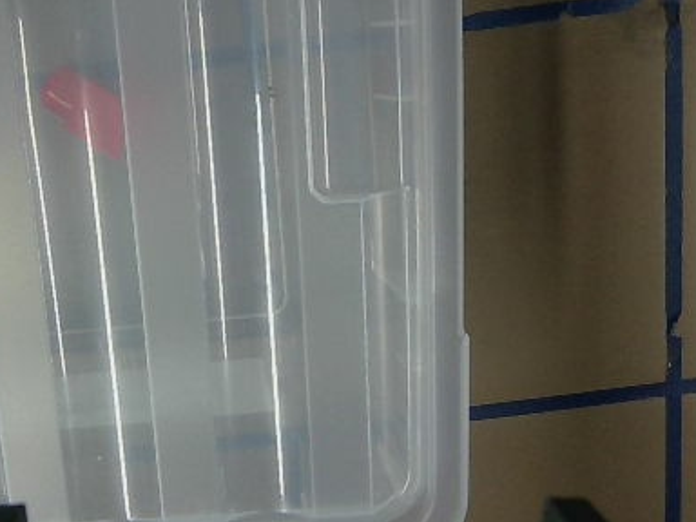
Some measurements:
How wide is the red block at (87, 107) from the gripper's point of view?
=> 2.6 centimeters
